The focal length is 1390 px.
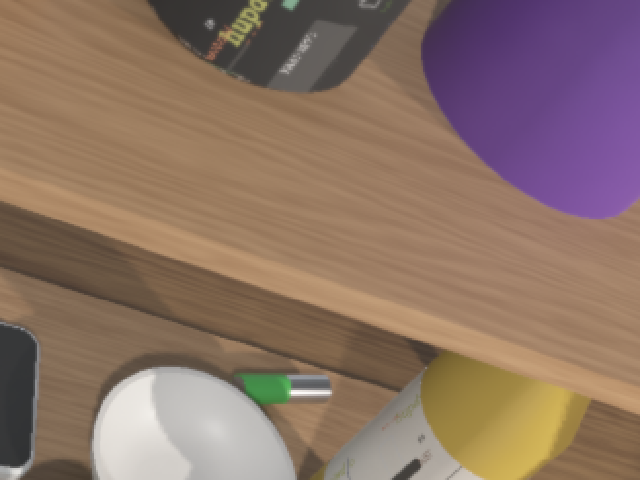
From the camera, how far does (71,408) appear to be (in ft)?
1.995

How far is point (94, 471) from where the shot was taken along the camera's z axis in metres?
0.563

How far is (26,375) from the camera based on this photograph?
0.596 meters

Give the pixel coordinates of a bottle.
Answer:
[424,477]

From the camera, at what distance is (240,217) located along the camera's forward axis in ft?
1.121

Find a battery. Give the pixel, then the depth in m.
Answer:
(283, 389), 0.662 m

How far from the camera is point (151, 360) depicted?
648 millimetres

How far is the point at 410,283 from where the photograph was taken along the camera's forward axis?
1.183 feet

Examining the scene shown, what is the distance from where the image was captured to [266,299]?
727 millimetres
